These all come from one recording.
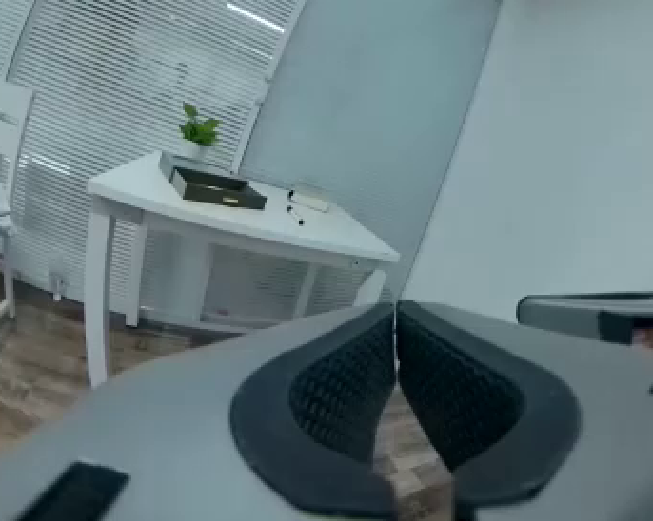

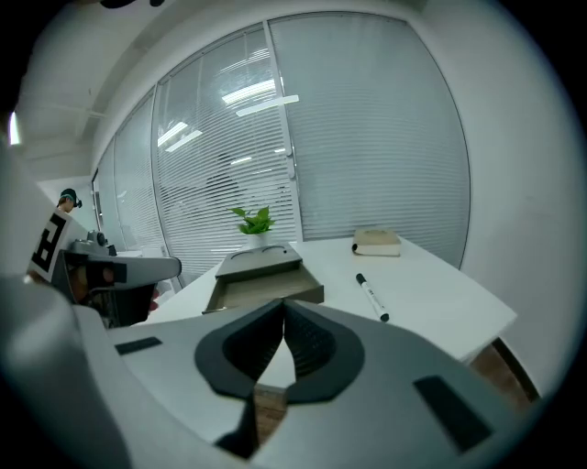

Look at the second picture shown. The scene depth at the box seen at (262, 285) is 13.7 inches.
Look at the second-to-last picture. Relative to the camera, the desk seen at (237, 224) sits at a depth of 26.6 inches.
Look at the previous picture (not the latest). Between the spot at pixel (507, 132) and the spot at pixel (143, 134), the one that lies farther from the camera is the spot at pixel (507, 132).
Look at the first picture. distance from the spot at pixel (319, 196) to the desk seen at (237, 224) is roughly 20.3 inches
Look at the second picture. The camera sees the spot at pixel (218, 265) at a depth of 20.6 inches.
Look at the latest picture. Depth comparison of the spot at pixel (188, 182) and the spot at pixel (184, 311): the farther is the spot at pixel (188, 182).
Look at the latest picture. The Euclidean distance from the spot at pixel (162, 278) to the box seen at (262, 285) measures 9.8 inches.
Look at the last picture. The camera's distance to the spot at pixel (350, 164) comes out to 23.0 inches.
